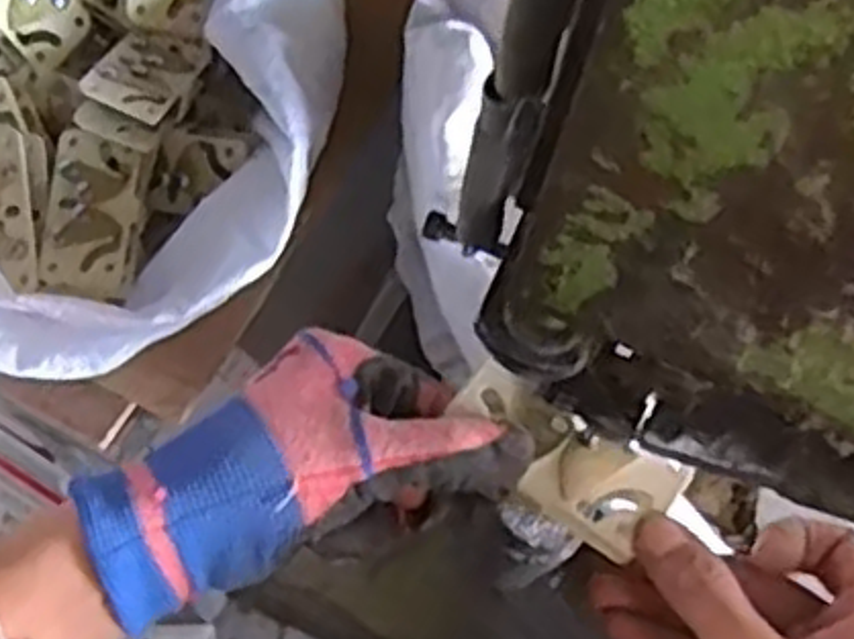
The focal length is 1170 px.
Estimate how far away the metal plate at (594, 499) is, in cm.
38.7
